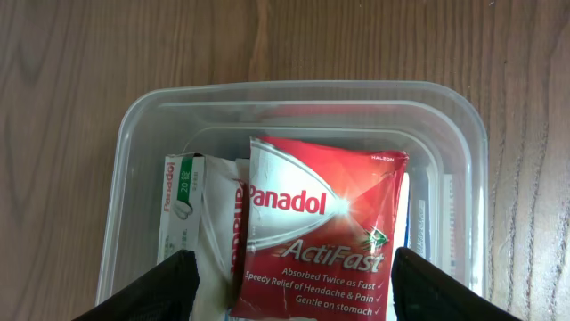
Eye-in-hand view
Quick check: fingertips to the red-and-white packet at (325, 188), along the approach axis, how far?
About 3.5 centimeters, forward only.
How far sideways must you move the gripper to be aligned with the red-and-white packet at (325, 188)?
Close to 1.7 centimeters right.
